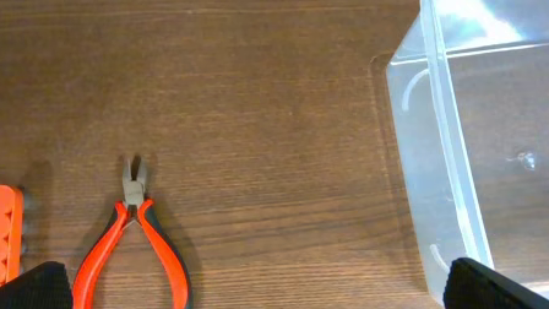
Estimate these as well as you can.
How much further from the camera does point column 419, row 254 appear to be than point column 503, row 0, in centimetres? Format: JSON
Answer: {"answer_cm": 3.8}
the depth at point column 493, row 31, in centimetres? Format: JSON
Answer: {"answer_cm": 26.9}
Is distance camera to point column 12, row 185 smaller than 10 cm? Format: JSON
Answer: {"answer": false}
Give me the range from the camera to point column 500, row 109. Use centimetres. Format: JSON
Answer: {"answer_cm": 27.8}
Let me know the depth of point column 256, row 33. Use centimetres. Format: JSON
Answer: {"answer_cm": 28.3}
